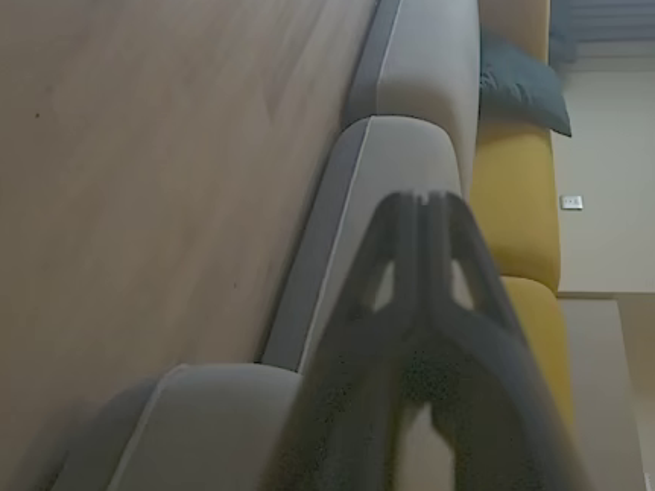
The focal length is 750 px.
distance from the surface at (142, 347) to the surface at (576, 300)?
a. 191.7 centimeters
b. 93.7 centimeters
a. 191.7 centimeters

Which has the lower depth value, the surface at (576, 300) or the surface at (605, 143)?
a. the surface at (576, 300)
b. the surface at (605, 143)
a. the surface at (576, 300)

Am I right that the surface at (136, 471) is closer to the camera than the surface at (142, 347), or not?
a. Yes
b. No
a. Yes

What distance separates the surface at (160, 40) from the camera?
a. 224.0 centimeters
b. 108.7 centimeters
b. 108.7 centimeters

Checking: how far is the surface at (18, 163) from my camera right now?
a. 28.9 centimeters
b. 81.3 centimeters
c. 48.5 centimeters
b. 81.3 centimeters

